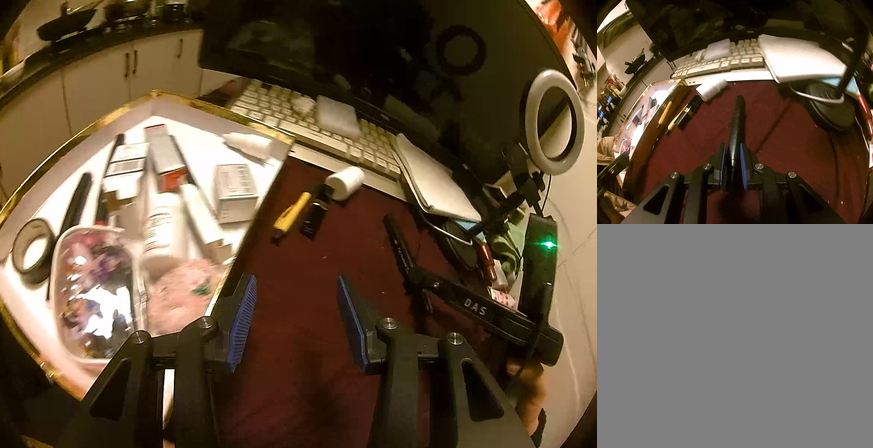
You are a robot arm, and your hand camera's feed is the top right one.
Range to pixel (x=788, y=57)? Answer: About 16.2cm.
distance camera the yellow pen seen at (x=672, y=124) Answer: About 18.9cm.
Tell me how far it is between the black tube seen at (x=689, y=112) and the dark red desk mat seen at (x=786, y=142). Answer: approx 16.9cm
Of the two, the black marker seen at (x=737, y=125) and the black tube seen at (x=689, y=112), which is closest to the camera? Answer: Looks like the black marker.
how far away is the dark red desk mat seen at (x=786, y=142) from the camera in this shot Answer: Estimated at 12.3cm.
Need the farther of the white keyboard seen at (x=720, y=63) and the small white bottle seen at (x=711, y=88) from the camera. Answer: The white keyboard lies farther out.
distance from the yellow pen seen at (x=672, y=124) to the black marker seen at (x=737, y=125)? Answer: Around 13.6cm, point to point.
